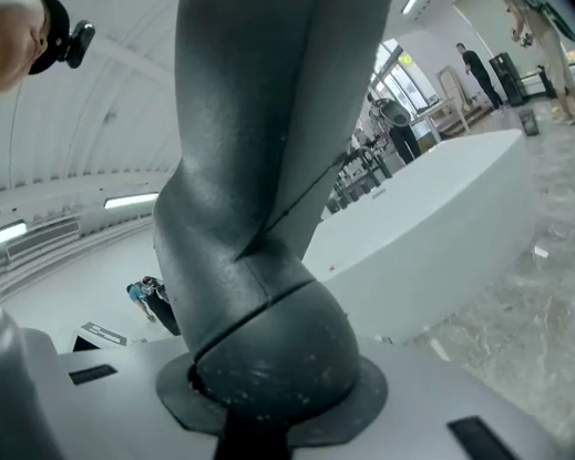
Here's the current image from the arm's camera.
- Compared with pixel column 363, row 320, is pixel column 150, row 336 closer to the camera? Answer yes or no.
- no
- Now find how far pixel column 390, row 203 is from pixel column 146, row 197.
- Roughly 3.66 m in a straight line.
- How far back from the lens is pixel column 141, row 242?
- About 3.15 m.
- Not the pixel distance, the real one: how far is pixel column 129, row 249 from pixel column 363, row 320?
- roughly 4.40 m
